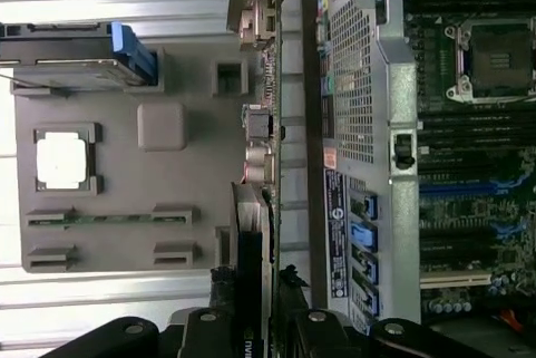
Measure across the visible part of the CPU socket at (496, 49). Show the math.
Physical span ≈ 7.5 cm
Endpoints: (496, 19), (498, 101)
Apparent span = √((498 - 496)² + (101 - 19)²) = 82 px
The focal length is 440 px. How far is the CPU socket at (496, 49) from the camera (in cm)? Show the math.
Distance from the camera = focal length · physical span / apparent span = 440 · 7.5 / 82 = 40.2 cm
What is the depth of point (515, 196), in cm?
40.4
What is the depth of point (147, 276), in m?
0.415
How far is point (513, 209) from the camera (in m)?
0.405
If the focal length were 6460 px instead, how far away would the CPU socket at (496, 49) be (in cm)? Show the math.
Distance from the camera = focal length · physical span / apparent span = 6460 · 7.5 / 82 = 590.9 cm
